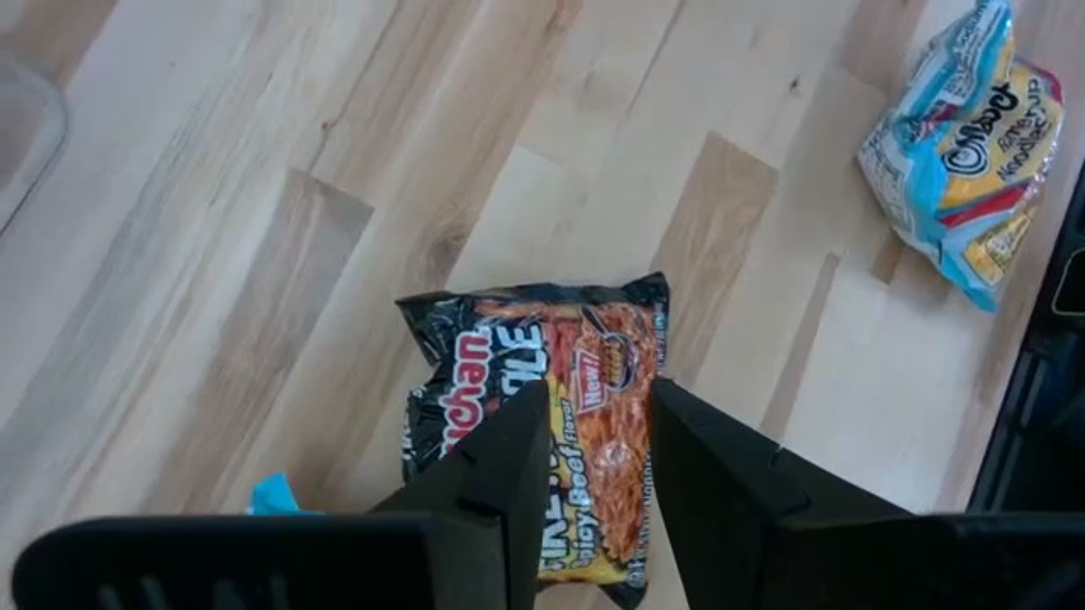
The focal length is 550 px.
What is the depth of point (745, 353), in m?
0.288
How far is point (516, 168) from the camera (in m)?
0.264
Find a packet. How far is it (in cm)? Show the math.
Location: (958, 149)
Edge pixels: (904, 95), (1040, 184)
Size in pixels = sqrt((1040 - 904)**2 + (184 - 95)**2) = 163 px
Real size ~ 7.8 cm
Distance from the camera = focal length * real size / size in pixels = 550 * 7.8 / 163 = 26.3 cm
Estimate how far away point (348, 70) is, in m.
0.248
